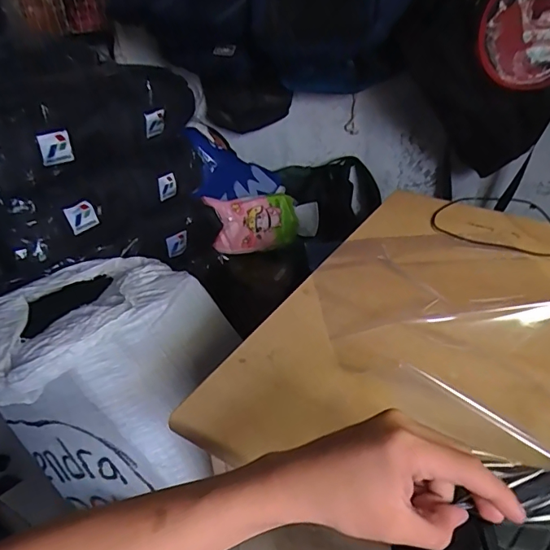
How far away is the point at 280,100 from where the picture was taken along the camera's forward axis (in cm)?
138.6

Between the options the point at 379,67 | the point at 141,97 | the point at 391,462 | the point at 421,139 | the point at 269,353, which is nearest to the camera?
the point at 391,462

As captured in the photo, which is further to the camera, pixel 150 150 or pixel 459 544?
pixel 150 150

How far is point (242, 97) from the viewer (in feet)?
4.62

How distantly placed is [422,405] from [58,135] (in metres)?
0.77

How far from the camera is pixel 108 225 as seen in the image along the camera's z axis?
99.2cm

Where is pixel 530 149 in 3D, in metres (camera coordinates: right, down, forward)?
(0.586, -0.289, 1.052)

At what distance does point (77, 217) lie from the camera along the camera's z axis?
3.004 feet

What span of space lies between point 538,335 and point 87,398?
1.870 feet

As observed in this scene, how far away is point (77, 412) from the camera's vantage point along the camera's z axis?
0.66 meters

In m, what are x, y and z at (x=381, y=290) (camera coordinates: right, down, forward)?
(0.131, 0.019, 0.567)

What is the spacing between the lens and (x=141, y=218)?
1.07 meters

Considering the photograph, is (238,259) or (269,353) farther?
(238,259)

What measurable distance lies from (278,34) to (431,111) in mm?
424

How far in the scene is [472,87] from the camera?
929mm

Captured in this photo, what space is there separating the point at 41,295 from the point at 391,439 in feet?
2.50

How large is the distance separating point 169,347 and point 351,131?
2.878ft

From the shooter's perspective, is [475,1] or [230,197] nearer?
[475,1]

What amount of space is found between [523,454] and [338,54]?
0.95m

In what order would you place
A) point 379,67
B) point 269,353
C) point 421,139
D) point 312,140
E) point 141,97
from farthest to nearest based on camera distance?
1. point 312,140
2. point 421,139
3. point 379,67
4. point 141,97
5. point 269,353

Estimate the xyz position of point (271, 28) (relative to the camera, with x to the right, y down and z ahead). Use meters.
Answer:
(-0.009, -0.588, 1.095)

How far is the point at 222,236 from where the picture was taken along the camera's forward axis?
1243mm

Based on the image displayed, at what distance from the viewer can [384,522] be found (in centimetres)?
27.1
